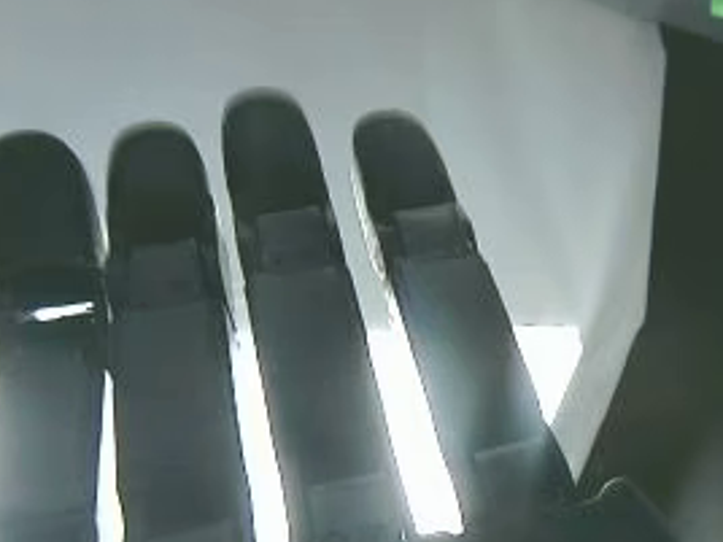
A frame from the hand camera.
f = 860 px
<question>am i right that pixel (28,101) is further from camera than pixel (416,14)</question>
<answer>Nope</answer>
<question>Distance of pixel (31,12) from the lens, in cm?</question>
<answer>It's roughly 35.5 centimetres from the lens.</answer>
<question>Guess how far pixel (290,9) is from the lens. (Unit: cm)</question>
<answer>The depth is 42.1 centimetres.</answer>
